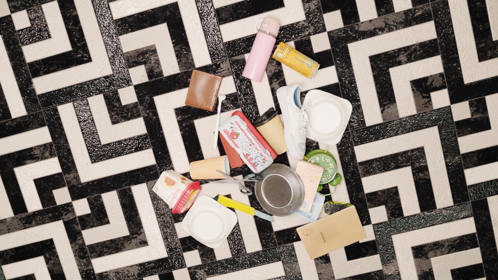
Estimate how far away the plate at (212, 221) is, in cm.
122.9
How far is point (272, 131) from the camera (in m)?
1.117
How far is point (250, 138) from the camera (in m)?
1.098
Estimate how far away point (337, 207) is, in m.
1.191
